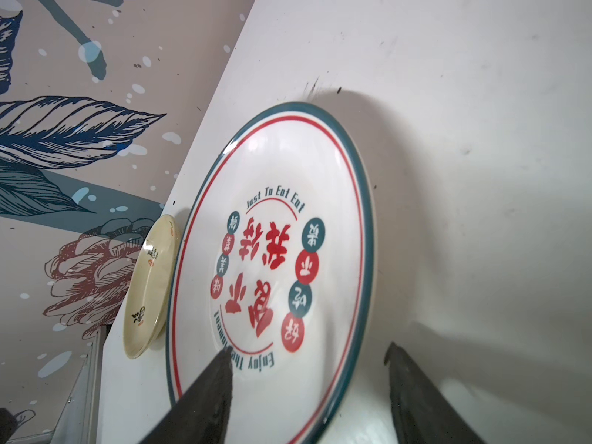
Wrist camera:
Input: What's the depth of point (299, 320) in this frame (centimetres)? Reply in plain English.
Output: From the lens, point (299, 320) is about 13.0 cm away.
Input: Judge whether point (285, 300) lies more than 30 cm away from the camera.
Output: No.
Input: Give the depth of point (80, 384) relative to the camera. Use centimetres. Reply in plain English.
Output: The z-distance from the camera to point (80, 384) is 51.6 cm.
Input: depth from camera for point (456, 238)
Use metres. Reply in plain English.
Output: Point (456, 238) has a depth from the camera of 0.089 m.
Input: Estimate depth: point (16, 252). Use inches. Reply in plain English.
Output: Along the camera's viewing axis, point (16, 252) is 16.2 in out.
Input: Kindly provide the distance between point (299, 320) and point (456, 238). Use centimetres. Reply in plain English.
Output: In the real scene, point (299, 320) and point (456, 238) are separated by 8.2 cm, point to point.
